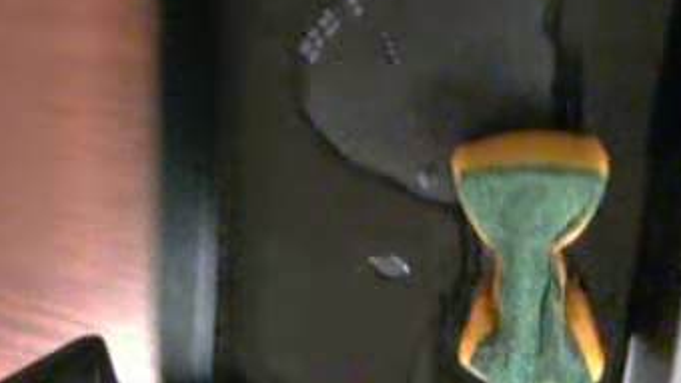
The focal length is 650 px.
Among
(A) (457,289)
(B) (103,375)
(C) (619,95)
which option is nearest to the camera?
(B) (103,375)

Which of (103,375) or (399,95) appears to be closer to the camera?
(103,375)

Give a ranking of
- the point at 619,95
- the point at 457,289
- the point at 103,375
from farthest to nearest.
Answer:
1. the point at 457,289
2. the point at 619,95
3. the point at 103,375

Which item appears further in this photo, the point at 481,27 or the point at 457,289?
the point at 457,289

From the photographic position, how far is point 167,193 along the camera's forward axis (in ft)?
0.877

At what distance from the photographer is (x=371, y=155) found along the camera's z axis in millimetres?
255

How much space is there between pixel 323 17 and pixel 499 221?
10.1cm

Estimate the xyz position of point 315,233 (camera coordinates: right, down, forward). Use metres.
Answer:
(-0.009, 0.017, 0.269)

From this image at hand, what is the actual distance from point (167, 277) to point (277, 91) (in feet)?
0.283

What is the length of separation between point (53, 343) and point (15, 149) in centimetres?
8.8

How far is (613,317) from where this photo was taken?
249 millimetres

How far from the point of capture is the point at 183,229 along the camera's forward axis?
0.899ft

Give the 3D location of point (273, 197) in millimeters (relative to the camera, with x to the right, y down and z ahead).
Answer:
(-26, 2, 269)

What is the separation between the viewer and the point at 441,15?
9.19 inches

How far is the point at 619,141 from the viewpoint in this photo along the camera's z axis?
230 millimetres

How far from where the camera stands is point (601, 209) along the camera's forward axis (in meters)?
0.239

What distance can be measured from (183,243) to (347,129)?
8.2 cm

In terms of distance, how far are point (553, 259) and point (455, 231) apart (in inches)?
1.81

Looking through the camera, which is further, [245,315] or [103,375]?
[245,315]

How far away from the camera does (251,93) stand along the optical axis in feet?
0.850

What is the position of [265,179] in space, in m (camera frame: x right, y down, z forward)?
(-0.029, -0.005, 0.268)

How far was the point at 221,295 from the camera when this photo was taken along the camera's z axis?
287 mm

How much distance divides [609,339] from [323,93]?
0.491 ft
